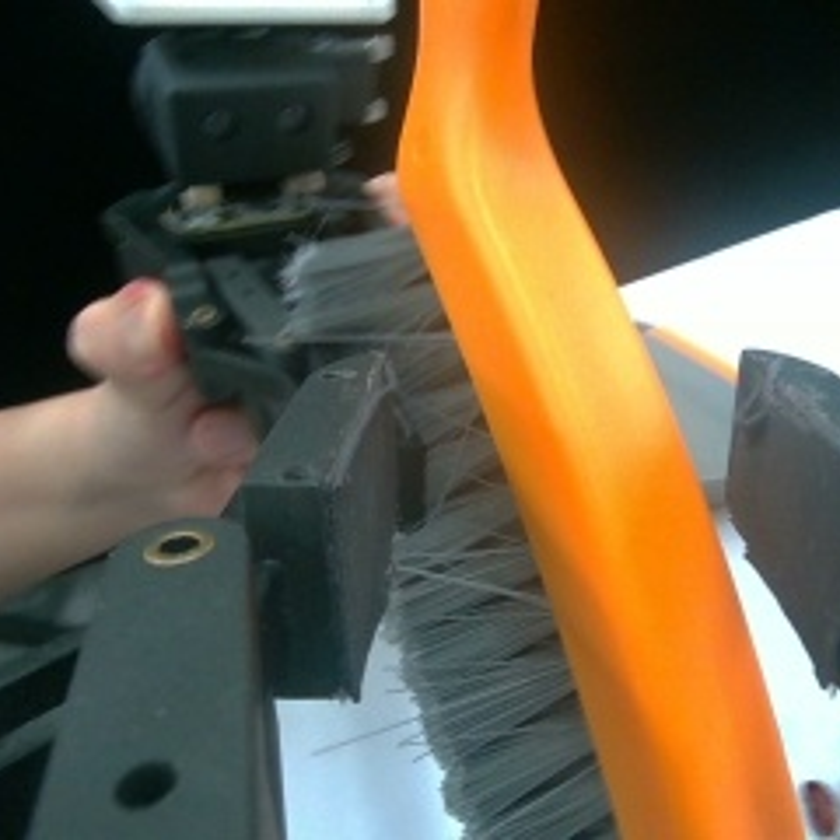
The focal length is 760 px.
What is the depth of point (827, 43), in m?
1.06
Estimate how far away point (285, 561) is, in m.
0.07
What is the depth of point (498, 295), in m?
0.09
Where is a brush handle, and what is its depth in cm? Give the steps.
Position in the image: (628, 547)
Edge pixels: (502, 455), (668, 399)
Size in pixels = √((668 − 502)² + (455 − 399)²) = 175 px
Physical size ≈ 2.1 cm
Distance from the camera = focal length × physical size / size in pixels = 760 × 2.1 / 175 = 9.1 cm
